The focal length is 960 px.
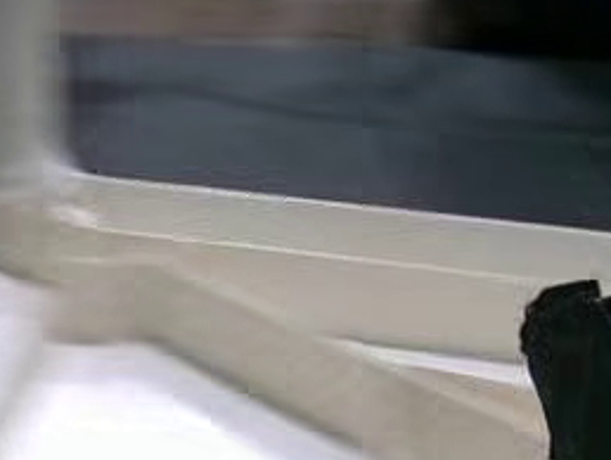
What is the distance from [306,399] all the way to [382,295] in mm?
62

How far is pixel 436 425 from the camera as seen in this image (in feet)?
0.955

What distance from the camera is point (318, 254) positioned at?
36.8cm

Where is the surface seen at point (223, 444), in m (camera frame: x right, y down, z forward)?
(-0.026, 0.067, 0.298)

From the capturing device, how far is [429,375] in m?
0.302

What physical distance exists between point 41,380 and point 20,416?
0.069 ft

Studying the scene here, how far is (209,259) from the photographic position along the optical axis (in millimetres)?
363

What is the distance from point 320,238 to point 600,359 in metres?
0.289

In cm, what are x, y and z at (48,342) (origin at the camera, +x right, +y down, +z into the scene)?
(-9.2, 4.1, 33.3)

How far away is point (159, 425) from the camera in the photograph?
0.995 ft

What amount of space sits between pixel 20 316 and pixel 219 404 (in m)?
0.082

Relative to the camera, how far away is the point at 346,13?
1.100 m

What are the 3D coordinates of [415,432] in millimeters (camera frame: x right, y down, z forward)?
(32, 60, 293)

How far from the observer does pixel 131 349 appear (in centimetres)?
33.8

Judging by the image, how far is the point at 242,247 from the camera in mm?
366

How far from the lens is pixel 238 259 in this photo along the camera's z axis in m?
0.363
